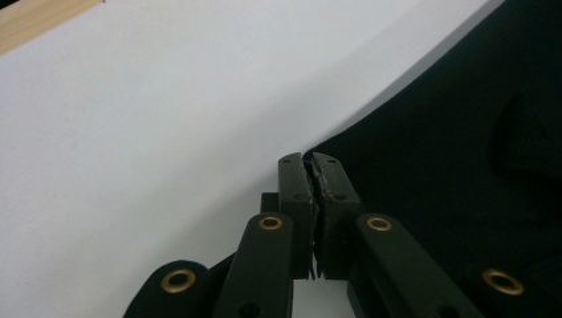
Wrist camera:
Q1. So how far is point (328, 27) from point (224, 159), in metres? Roughly is fine.
A1. ~0.13 metres.

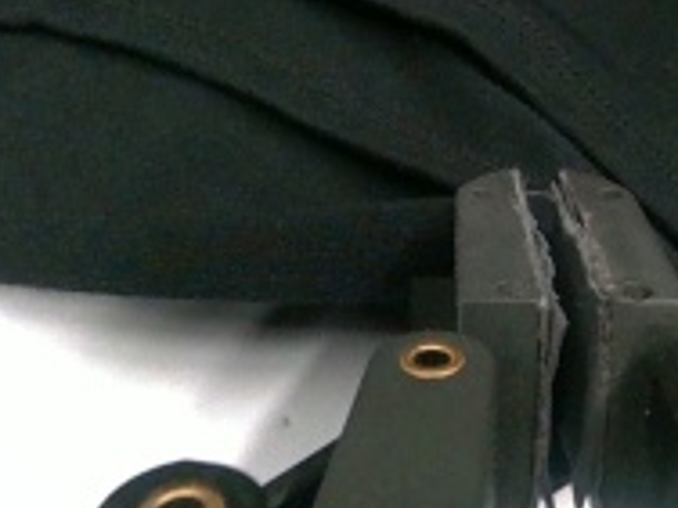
Q2. So how far is point (192, 326) from point (560, 250), in metres? Roughly is fine.
A2. ~0.08 metres.

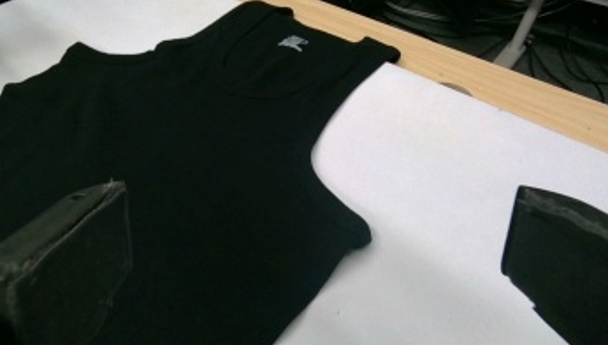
Q3. So how far is point (211, 124) from point (215, 310), in metres? Roughly is fine.
A3. ~0.17 metres.

